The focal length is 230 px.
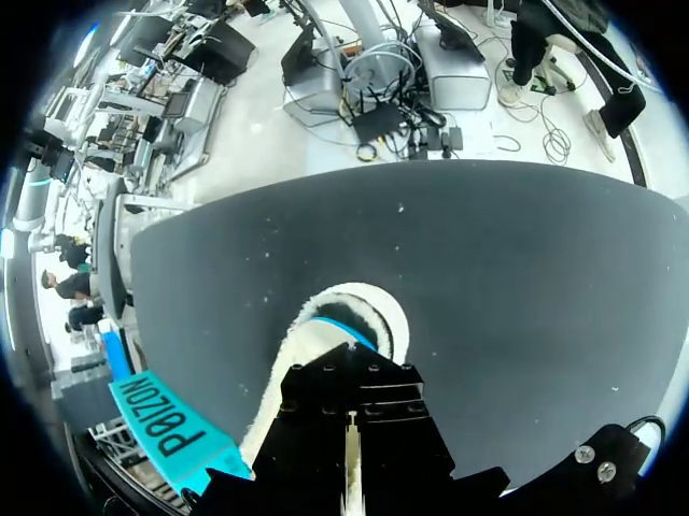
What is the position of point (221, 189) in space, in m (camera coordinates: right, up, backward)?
(-0.832, 0.483, -1.225)

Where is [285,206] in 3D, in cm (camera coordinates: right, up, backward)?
(-5.9, 5.2, -19.2)

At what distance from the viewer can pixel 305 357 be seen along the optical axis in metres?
0.126

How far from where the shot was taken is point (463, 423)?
0.143 metres

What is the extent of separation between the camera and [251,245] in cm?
20.8

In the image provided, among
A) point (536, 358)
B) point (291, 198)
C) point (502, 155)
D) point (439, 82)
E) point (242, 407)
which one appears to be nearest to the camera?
point (536, 358)

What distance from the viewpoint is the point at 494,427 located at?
0.133 metres

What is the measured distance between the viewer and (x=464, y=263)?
14.4 centimetres

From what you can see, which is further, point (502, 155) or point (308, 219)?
point (502, 155)

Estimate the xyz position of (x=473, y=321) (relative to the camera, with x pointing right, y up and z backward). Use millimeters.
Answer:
(87, -41, -143)

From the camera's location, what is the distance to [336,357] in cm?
9.4

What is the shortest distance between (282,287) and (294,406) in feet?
0.455

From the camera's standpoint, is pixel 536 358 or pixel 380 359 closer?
pixel 380 359

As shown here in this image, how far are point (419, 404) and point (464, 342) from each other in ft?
0.324

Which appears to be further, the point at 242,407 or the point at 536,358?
the point at 242,407

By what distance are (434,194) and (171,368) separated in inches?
20.55

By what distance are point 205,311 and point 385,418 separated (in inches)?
10.64

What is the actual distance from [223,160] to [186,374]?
1409 millimetres

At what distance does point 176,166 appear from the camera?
1.378 metres

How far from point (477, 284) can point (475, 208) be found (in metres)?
0.054

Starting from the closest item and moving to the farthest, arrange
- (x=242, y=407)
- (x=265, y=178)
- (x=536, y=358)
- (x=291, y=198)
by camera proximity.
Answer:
(x=536, y=358) < (x=291, y=198) < (x=242, y=407) < (x=265, y=178)

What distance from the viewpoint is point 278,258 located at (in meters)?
0.196

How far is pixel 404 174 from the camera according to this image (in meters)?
0.156
